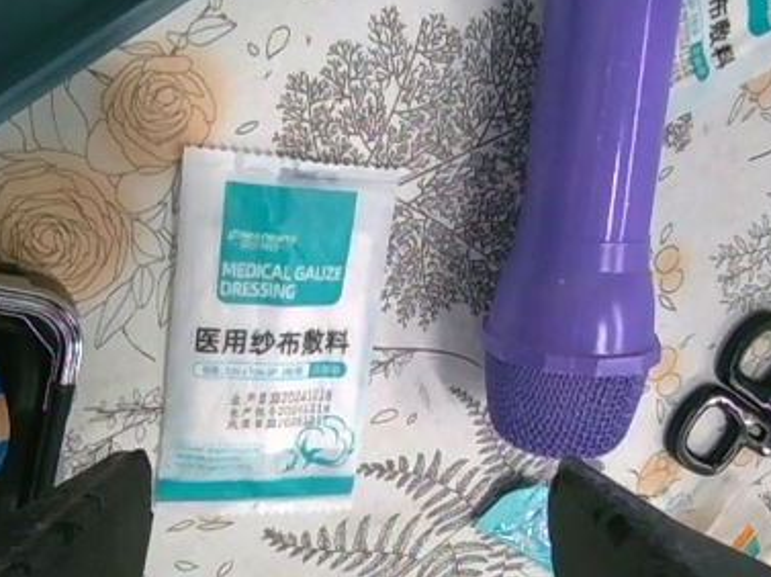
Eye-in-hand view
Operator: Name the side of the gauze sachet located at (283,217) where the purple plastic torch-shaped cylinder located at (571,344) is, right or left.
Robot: right
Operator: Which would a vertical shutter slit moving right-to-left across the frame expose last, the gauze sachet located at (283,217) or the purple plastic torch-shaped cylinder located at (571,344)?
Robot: the gauze sachet
